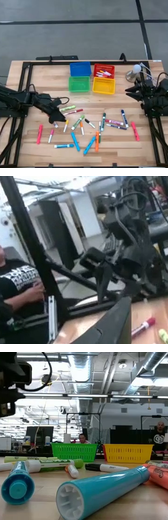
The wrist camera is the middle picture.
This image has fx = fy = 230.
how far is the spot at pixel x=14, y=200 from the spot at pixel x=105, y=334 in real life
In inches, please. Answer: Approximately 30.1in.
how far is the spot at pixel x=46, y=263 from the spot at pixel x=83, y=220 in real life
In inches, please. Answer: Approximately 154.7in.
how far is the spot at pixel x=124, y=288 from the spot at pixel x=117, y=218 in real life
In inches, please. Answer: Approximately 6.3in.
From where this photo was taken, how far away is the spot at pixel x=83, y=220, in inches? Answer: Roughly 183.0in.
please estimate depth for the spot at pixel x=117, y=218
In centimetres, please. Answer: 51.4cm.
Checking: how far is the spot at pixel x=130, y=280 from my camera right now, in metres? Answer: It's 0.507m away.
